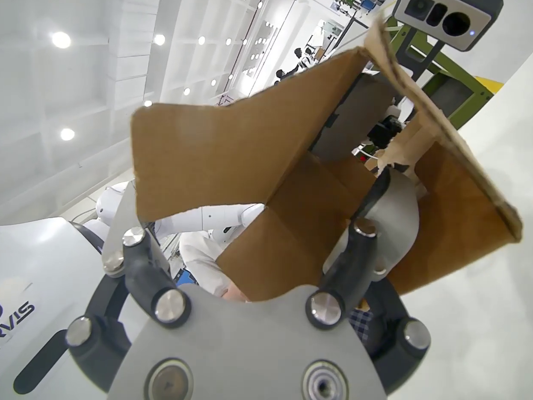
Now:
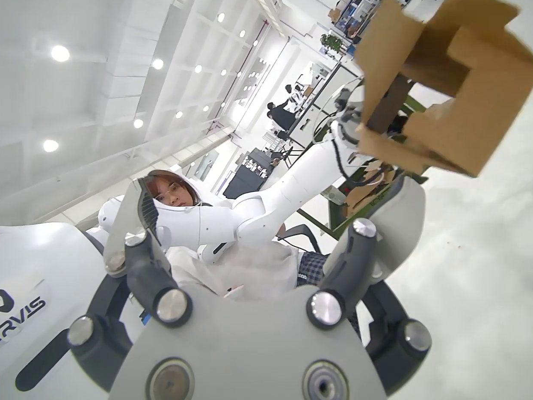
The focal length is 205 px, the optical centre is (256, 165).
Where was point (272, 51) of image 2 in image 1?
[278, 12]
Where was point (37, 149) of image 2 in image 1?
[56, 138]
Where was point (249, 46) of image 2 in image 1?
[253, 10]
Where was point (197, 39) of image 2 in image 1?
[198, 8]
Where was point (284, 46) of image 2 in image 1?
[292, 5]
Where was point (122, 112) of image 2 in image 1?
[130, 94]
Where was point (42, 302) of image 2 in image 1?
[32, 307]
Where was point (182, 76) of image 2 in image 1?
[185, 50]
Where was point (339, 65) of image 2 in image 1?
[354, 21]
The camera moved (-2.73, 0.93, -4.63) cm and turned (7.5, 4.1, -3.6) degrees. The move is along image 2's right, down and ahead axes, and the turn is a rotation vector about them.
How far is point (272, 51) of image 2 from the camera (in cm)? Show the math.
Same point in image 1: (278, 12)
Lens distortion: small
Without the rotation = (278, 12) rotated by (-7.5, -4.1, 3.6) degrees = (270, 52)
Disparity in x = 270 - 272 = -2 px, too small to triangulate
Depth ≈ 594.9 cm
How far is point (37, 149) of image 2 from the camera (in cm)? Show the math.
Same point in image 1: (56, 138)
Lens distortion: too large to triangulate
Depth ≈ 317.4 cm
